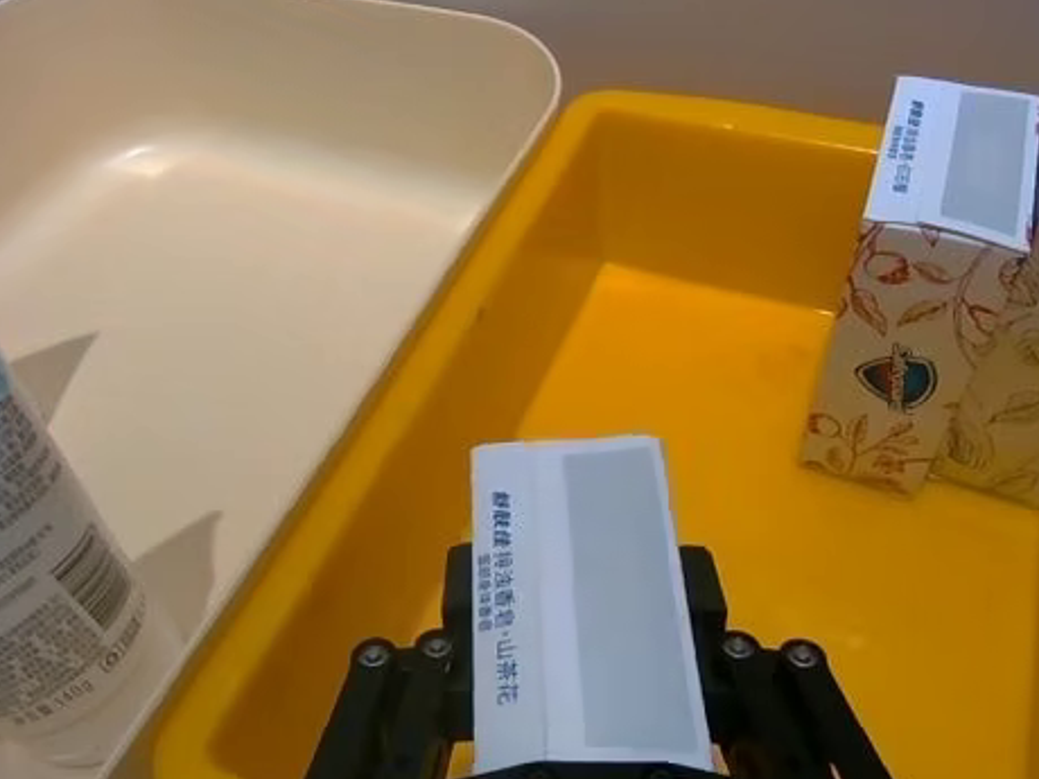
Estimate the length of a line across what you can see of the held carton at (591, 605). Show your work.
Actual size ≈ 3.4 cm
Edges: (474, 609), (684, 602)
Size in pixels = √((684 - 474)² + (609 - 602)²) = 210 px
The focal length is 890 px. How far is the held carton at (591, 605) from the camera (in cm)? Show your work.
Depth = focal length · actual size / size in pixels = 890 · 3.4 / 210 = 14.4 cm
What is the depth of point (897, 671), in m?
0.233
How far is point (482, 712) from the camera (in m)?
0.136
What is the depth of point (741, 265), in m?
0.311
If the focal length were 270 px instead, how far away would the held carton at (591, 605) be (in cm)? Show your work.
Depth = focal length · actual size / size in pixels = 270 · 3.4 / 210 = 4.4 cm
